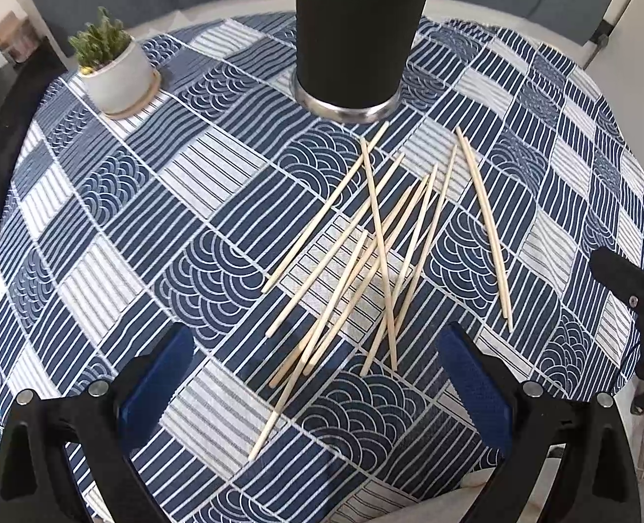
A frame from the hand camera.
Q: Could you figure out which of the counter near (128,215) and the surface at (89,103) is farther away?
A: The surface at (89,103).
Q: distance from camera to the white pot near (118,67)? Say it as you would aloud.
A: Twenty centimetres.
Q: Looking at this photo, is the surface at (563,291) farther from the camera than the surface at (451,359)? (yes/no)
A: Yes.
Q: What is the distance between the counter near (128,215) and the white pot near (118,67), measured point to point? Say it as you would aloud.
A: Fifteen centimetres.
Q: what depth is the surface at (548,203) at
Say it as you would aloud.
A: Twenty-six centimetres.
Q: Give the 3D distance separating the surface at (147,18) and the surface at (451,359). Say it as you would aloud.
A: Fifty-eight centimetres.
Q: Estimate the camera's range to the surface at (522,363). Say it as you would aloud.
A: Twenty-one centimetres.
